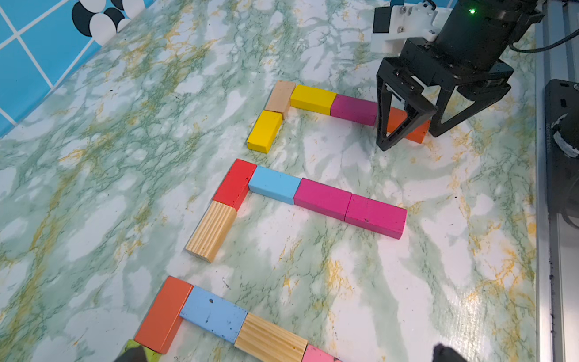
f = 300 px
(1) Of the two, the point at [258, 317] and the point at [572, 150], which is closest to the camera?
Solution: Comparing the point at [258, 317] and the point at [572, 150], the smaller distance from the camera belongs to the point at [258, 317].
(2) I'd like the distance from the camera to the point at [132, 289]. Roughly is fine.
Solution: The distance from the camera to the point at [132, 289] is 30 cm.
(3) What's the camera's distance to the point at [553, 264]? Roughly is fine.
Solution: From where the picture was taken, the point at [553, 264] is about 29 cm away.
(4) Give me the range from the camera to the point at [363, 200]. Roughly is fine.
Solution: From the lens, the point at [363, 200] is about 33 cm away.
(5) Estimate depth: the point at [329, 310]. Roughly is fine.
Solution: From the viewpoint of this photo, the point at [329, 310] is 28 cm away.
(6) Distance of the point at [152, 332] from the lens? Roughly is fine.
Solution: From the lens, the point at [152, 332] is about 27 cm away.
(7) Using depth, how far is the point at [363, 200] from the point at [152, 332]? Roughly is fine.
Solution: The estimated distance from the point at [152, 332] to the point at [363, 200] is 24 cm.
(8) Distance of the point at [258, 317] relative to the point at [329, 310]? Roughly is fine.
Solution: distance from the point at [329, 310] to the point at [258, 317] is roughly 7 cm
